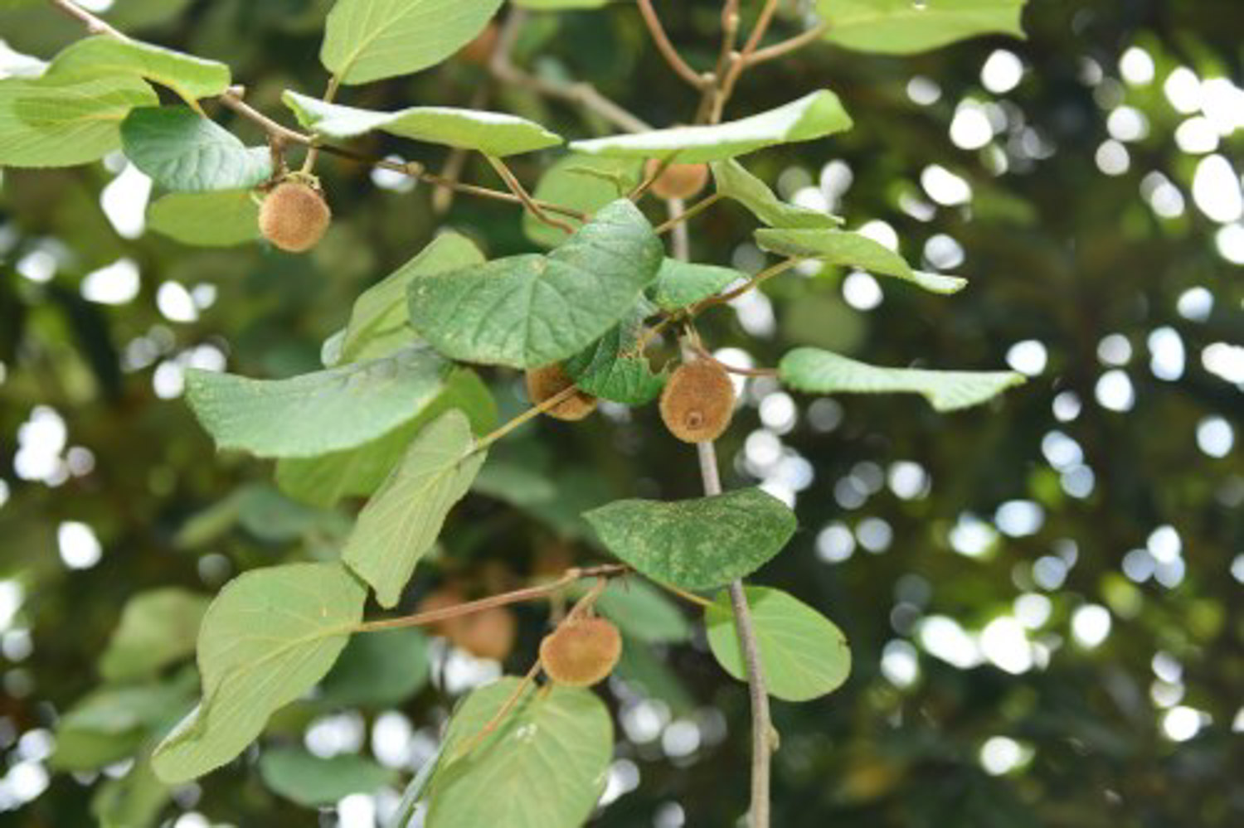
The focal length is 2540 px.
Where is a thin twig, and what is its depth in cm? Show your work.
Position in the image: (493, 601)
Opposite edges: (351, 631), (629, 568)
Apparent size = √((629 - 351)² + (631 - 568)²) = 285 px
Actual size ≈ 14.1 cm
Distance = focal length × actual size / apparent size = 2540 × 14.1 / 285 = 125.7 cm
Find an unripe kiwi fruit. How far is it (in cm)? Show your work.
Position in the image: (698, 402)
Opposite edges: (687, 442), (708, 360)
Apparent size = √((708 - 687)² + (442 - 360)²) = 85 px
Actual size ≈ 4.1 cm
Distance = focal length × actual size / apparent size = 2540 × 4.1 / 85 = 122.5 cm
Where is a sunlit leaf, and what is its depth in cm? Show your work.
Position in the image: (892, 380)
Opposite edges: (778, 368), (1022, 383)
Apparent size = √((1022 - 778)² + (383 - 368)²) = 244 px
Actual size ≈ 11.4 cm
Distance = focal length × actual size / apparent size = 2540 × 11.4 / 244 = 118.7 cm
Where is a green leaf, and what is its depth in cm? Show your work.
Position in the image: (729, 134)
Opposite edges: (572, 149), (848, 117)
Apparent size = √((848 - 572)² + (149 - 117)²) = 278 px
Actual size ≈ 12.1 cm
Distance = focal length × actual size / apparent size = 2540 × 12.1 / 278 = 110.6 cm
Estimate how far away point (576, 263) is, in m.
1.151
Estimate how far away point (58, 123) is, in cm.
123.0
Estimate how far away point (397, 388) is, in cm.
118.5
